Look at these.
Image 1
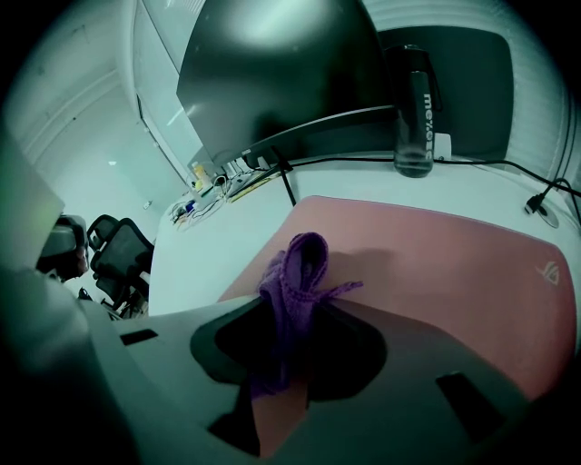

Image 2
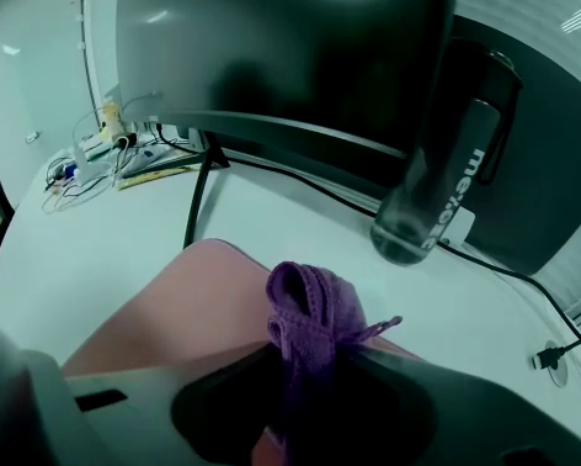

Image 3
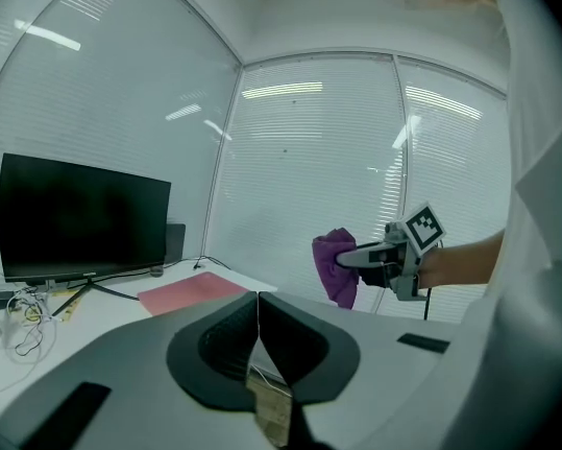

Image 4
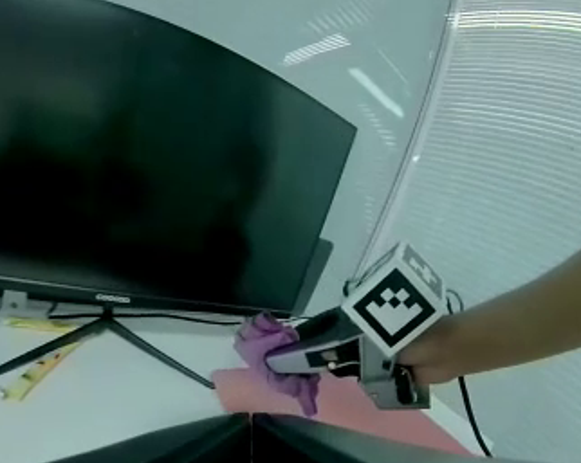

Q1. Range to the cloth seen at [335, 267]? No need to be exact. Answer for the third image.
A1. approx. 29 cm

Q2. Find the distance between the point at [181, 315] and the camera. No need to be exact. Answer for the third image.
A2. approx. 6 cm

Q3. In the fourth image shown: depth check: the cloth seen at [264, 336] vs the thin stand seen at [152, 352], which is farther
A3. the thin stand

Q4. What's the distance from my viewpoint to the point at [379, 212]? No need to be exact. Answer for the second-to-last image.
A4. approx. 76 cm

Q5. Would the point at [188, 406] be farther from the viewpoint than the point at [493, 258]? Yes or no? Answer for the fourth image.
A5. no

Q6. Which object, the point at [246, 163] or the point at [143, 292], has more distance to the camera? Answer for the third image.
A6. the point at [246, 163]

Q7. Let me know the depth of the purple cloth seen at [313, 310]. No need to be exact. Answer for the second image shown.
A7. approx. 9 cm

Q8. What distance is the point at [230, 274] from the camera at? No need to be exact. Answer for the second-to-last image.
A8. approx. 91 cm

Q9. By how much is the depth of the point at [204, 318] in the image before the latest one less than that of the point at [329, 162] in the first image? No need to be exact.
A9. 28 cm

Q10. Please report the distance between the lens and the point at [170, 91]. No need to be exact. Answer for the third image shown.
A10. approx. 54 cm

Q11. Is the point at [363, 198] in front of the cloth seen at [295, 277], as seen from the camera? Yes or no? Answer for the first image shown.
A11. no

